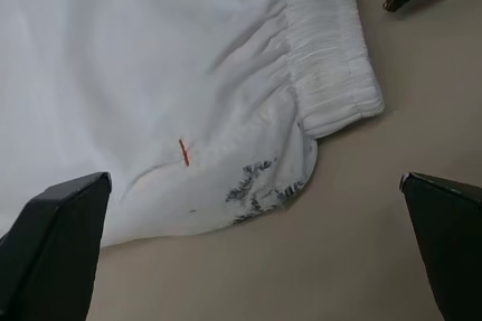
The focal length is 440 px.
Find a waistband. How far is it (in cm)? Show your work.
Position in the image: (331, 86)
Edge pixels: (286, 20), (357, 10)
Span in the image = √((357 − 286)² + (20 − 10)²) = 72 px
True span ≈ 2.6 cm
Distance = focal length × true span / span in the image = 440 × 2.6 / 72 = 15.9 cm
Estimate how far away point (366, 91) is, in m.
0.146
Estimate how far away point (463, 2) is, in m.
0.147
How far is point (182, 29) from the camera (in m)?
0.187
